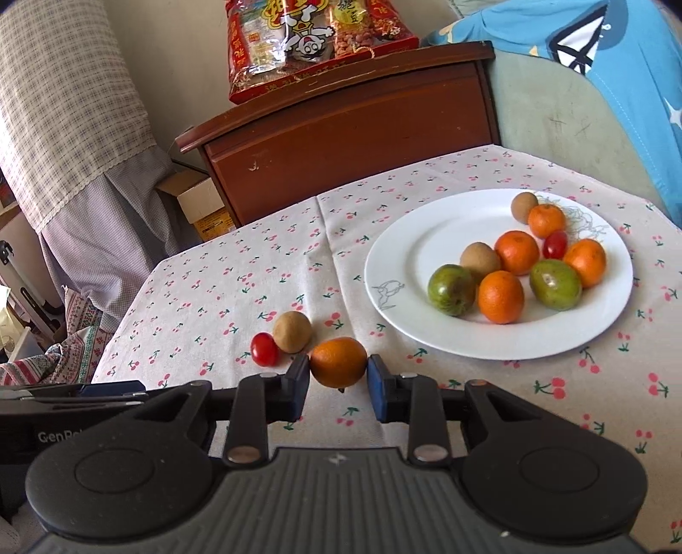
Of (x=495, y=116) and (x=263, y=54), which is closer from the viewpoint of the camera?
(x=495, y=116)

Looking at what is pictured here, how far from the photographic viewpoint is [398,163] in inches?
17.29

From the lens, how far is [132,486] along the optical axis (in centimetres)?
4.0

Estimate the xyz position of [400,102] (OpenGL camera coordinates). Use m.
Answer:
(0.089, 0.260, -0.388)

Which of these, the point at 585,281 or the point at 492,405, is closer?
the point at 492,405

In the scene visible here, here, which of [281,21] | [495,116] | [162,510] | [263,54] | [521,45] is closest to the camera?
[162,510]

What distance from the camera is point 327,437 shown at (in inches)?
5.95

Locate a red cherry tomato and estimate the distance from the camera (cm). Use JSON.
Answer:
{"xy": [264, 349], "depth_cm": 20.5}

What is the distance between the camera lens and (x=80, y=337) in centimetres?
46.6

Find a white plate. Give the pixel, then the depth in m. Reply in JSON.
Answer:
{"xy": [408, 255], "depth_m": 0.245}

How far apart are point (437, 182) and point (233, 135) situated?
29.0 centimetres

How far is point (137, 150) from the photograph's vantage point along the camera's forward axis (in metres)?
0.538

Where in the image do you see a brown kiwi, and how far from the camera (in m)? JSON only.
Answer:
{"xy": [292, 331], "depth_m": 0.203}

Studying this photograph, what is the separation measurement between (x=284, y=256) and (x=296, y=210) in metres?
0.113

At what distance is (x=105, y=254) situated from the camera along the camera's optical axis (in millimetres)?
516

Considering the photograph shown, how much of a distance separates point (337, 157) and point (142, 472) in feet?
1.470

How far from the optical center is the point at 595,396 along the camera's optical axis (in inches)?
4.30

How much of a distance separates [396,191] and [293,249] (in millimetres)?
142

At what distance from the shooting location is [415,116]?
1.310 ft

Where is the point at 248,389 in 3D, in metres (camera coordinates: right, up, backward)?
(-0.025, -0.029, -0.085)
